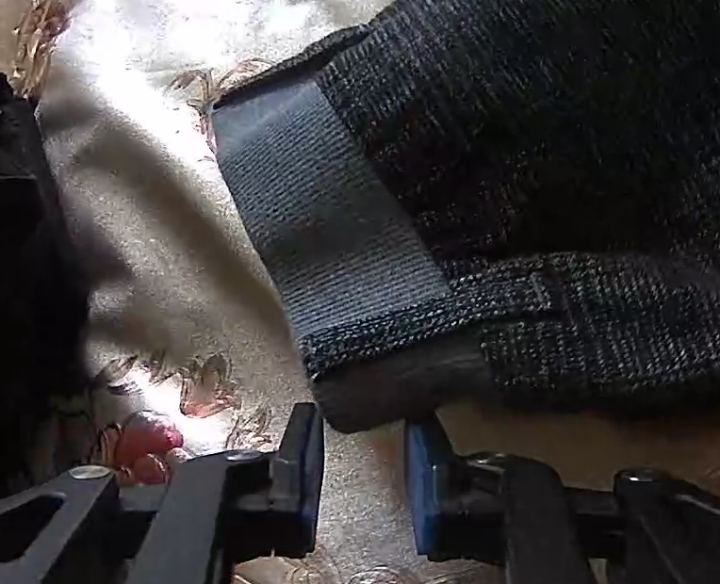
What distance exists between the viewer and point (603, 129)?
0.157 meters

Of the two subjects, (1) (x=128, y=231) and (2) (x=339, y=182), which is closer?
(2) (x=339, y=182)

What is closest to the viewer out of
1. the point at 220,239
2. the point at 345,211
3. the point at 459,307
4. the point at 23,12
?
the point at 459,307

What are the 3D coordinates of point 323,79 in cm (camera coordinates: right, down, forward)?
(-1.0, -5.6, 17.9)

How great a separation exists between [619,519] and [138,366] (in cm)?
20.8

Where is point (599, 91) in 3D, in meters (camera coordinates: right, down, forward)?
(0.058, -0.047, 0.157)

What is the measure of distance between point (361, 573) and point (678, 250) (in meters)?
0.117

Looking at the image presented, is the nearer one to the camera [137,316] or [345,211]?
[345,211]

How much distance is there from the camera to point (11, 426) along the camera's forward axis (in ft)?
0.889

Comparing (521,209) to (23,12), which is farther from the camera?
(23,12)

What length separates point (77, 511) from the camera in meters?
0.081

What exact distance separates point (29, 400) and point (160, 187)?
106 millimetres

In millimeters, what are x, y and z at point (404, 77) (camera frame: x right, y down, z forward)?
(11, -53, 169)

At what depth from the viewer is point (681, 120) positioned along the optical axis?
15.2 centimetres

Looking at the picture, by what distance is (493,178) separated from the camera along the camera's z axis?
16.4 centimetres

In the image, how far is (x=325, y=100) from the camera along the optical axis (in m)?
0.177

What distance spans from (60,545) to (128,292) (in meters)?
0.208

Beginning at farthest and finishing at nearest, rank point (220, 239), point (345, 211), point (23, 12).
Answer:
point (23, 12) → point (220, 239) → point (345, 211)

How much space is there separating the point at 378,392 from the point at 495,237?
0.046 m

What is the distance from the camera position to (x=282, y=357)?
22.7 cm

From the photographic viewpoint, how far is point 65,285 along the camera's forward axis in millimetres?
271

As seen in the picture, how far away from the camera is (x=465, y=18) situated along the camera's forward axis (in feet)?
0.547

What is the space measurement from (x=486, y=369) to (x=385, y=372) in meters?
0.022
